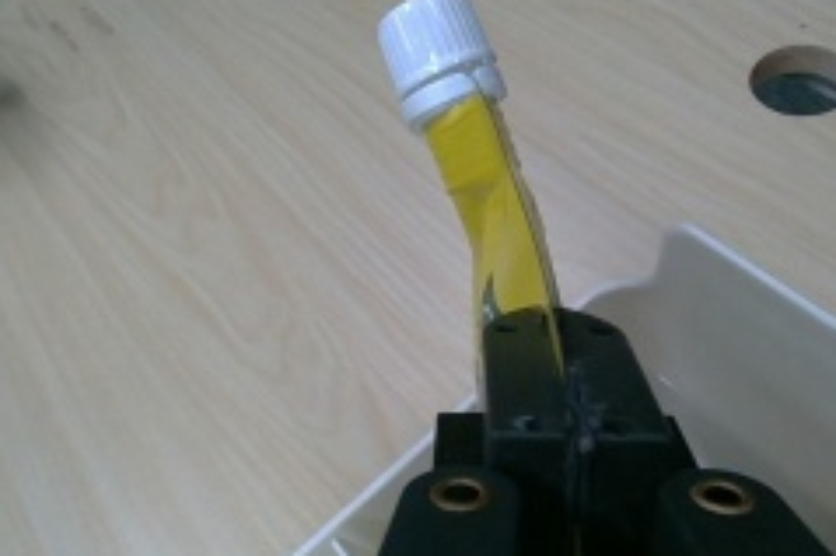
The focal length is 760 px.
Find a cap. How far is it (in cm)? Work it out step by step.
Position in the image: (431, 40)
Opposite edges: (393, 73), (484, 36)
Apparent span = √((484 − 393)² + (73 − 36)²) = 98 px
Real span ≈ 1.6 cm
Depth = focal length × real span / apparent span = 760 × 1.6 / 98 = 12.4 cm
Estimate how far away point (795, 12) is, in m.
0.40
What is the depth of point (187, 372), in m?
0.36
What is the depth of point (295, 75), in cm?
45.3
